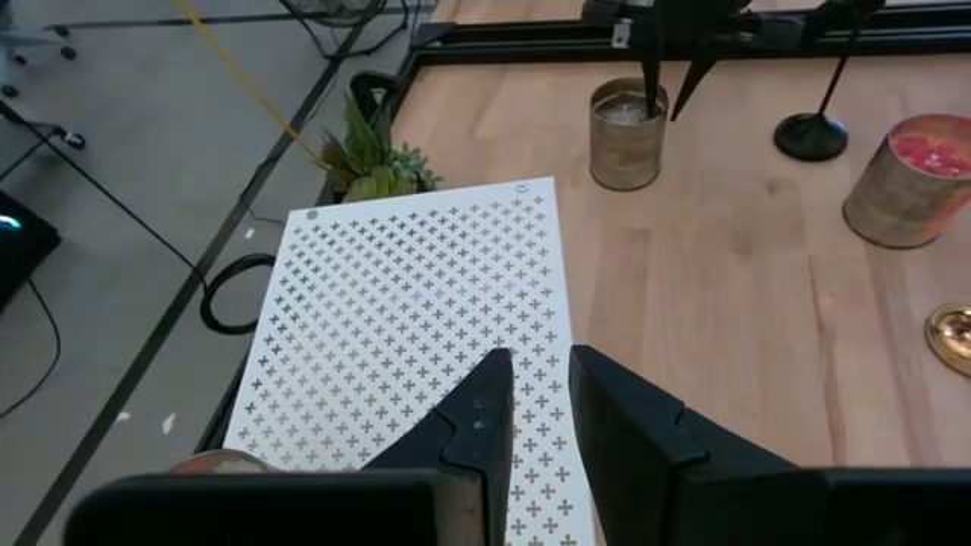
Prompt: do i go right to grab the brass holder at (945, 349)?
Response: Yes

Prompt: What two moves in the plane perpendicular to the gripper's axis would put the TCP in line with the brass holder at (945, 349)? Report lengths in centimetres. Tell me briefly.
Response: The gripper should go 34.9 cm right and 12.9 cm down.

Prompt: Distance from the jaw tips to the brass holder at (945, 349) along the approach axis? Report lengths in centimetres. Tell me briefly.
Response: The brass holder at (945, 349) is 24.6 cm ahead.

